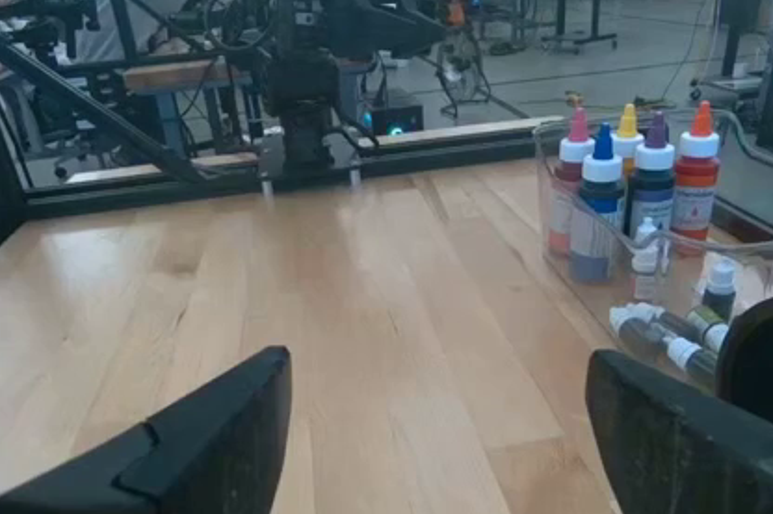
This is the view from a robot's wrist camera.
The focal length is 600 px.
Suppose two copies of the bottle at (x=591, y=242) slid sideways at the same speed in opposite directions. Which way, left or right, is the one that exits the photo last going?
(A) right
(B) left
B
If y counts upward from the bottom of the image, does max(y of the white cap at (x=697, y=147), y of the bottle at (x=591, y=242)) equal the y of the white cap at (x=697, y=147)?
(A) no
(B) yes
B
Splitting the photo down the middle, which half would be safe to throw away if the white cap at (x=697, y=147) is needed, left or right?
(A) left
(B) right
A
